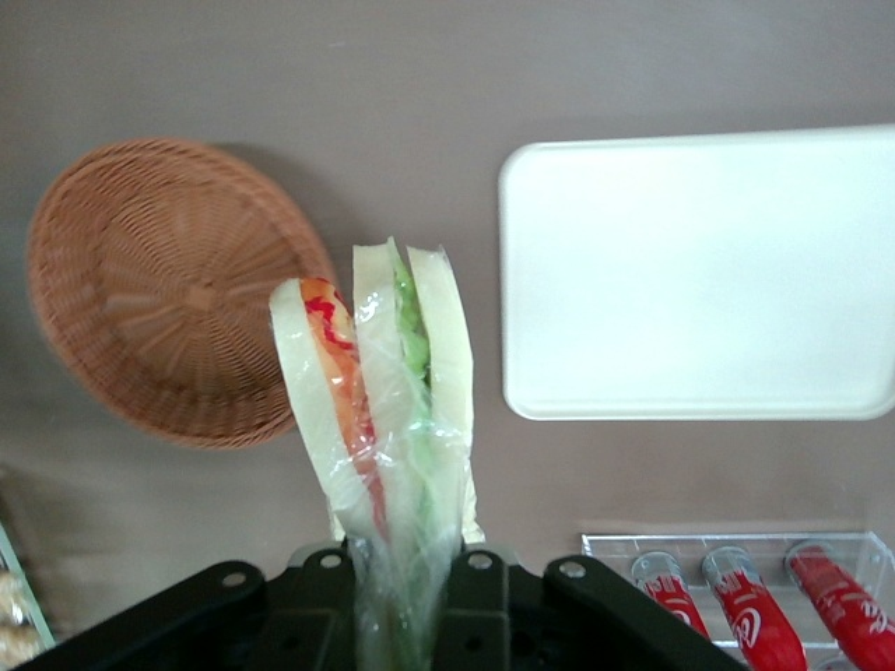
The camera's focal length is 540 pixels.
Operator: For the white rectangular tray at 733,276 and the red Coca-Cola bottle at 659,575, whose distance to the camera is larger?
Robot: The red Coca-Cola bottle
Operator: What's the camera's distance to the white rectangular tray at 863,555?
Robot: 23.1 inches
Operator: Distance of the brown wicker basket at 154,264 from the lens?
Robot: 20.3 inches
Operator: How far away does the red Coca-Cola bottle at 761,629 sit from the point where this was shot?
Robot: 19.8 inches
